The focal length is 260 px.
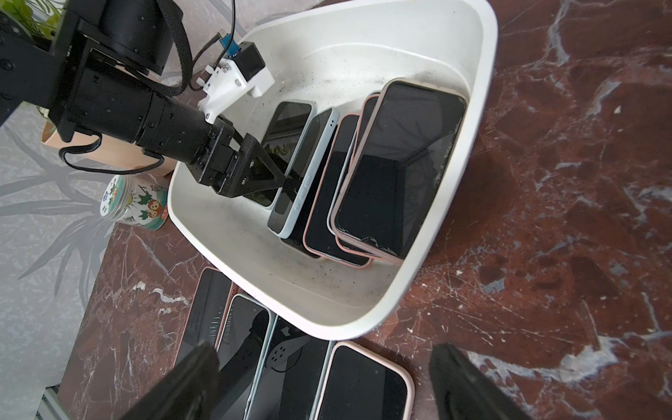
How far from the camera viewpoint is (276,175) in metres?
0.31

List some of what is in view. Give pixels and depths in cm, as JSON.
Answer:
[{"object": "off-white storage box", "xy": [478, 72], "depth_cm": 17.9}]

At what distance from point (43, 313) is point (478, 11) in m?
0.91

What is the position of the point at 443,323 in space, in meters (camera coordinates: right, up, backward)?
(0.088, -0.086, -0.220)

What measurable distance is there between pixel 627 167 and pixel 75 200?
0.93 metres

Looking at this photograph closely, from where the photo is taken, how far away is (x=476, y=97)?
175mm

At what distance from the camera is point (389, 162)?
0.781 ft

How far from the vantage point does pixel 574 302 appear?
0.19m

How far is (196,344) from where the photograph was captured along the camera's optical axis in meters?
0.34

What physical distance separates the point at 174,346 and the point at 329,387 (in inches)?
10.83

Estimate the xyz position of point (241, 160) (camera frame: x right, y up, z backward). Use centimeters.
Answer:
(-10.1, 4.9, -27.1)

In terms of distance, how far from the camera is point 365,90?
1.066 ft

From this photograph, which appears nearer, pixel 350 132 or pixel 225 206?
pixel 350 132

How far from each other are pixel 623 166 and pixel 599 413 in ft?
0.50

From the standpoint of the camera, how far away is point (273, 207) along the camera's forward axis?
321mm

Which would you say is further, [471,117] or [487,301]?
[487,301]

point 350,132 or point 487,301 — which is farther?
point 350,132

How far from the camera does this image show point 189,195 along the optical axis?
1.197ft
